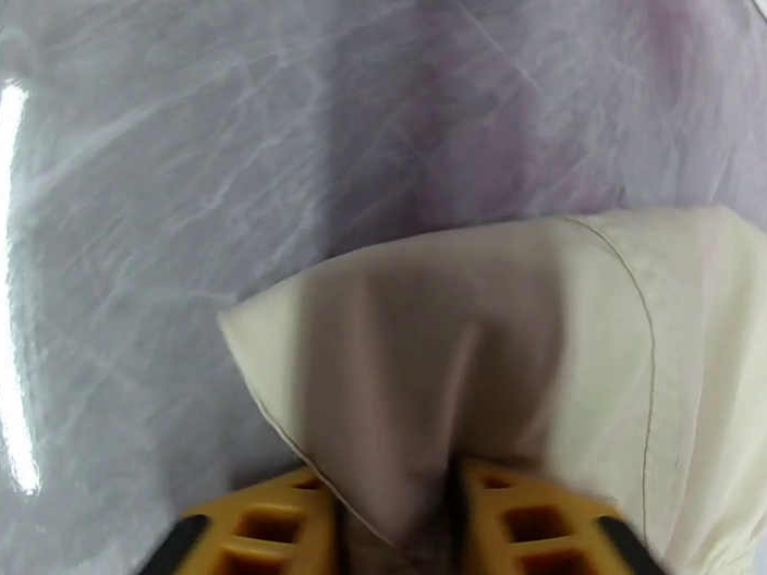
Do you need to move left to be aligned with the cream garment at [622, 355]?
A. Yes B. No
-> B
How far does the hand have to reach forward to get level with the cream garment?
A. 2.2cm B. 1.3cm C. 3.5cm D. 0.8cm
-> C
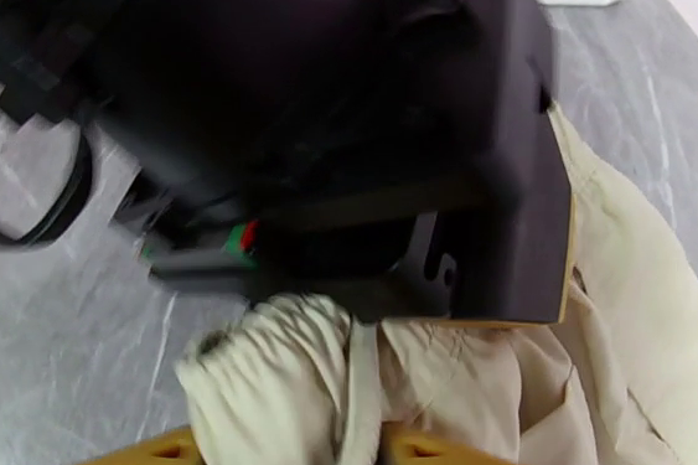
Do you need to move left to be aligned with the cream garment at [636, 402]?
A. Yes B. No
-> B
How far does the hand have to reach forward to get level with the cream garment?
A. 7.2cm B. 4.5cm
-> B
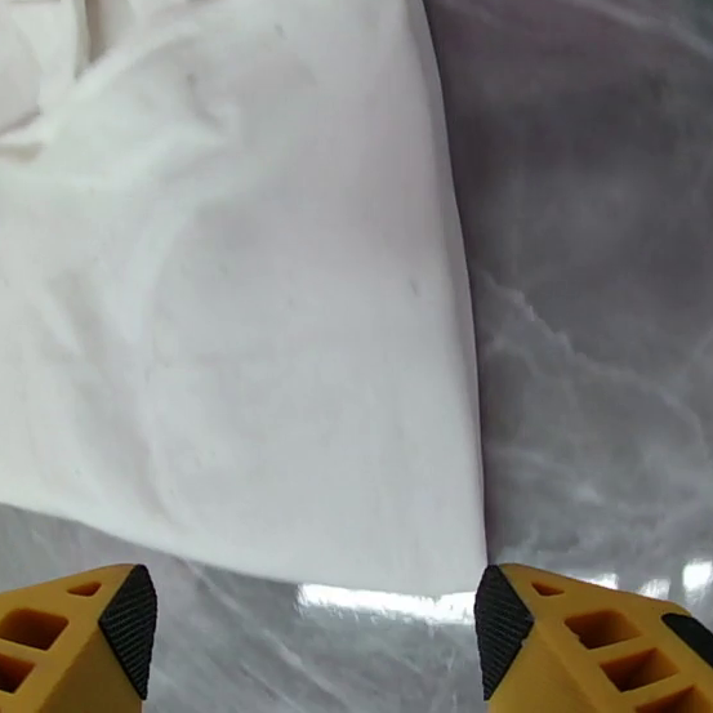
Do you need to move left to be aligned with the white garment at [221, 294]?
A. No B. Yes
-> B
How far does the hand have to reach forward to get level with the white garment?
A. 23.8cm B. 12.1cm
-> B
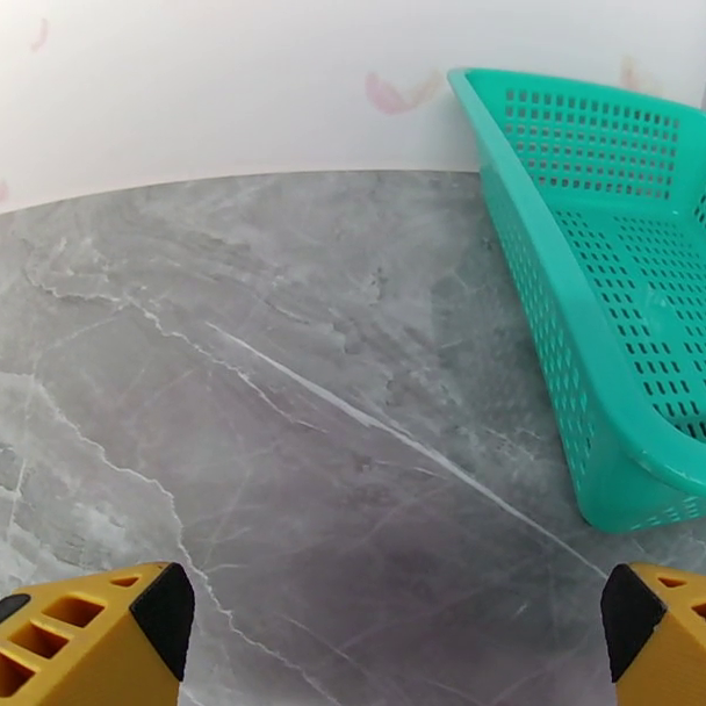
Do you need to move left to be aligned with the basket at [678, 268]?
A. Yes B. No
-> B
How far does the hand have to reach forward to get level with the basket?
A. 26.0cm B. 52.2cm C. 104.8cm
-> A
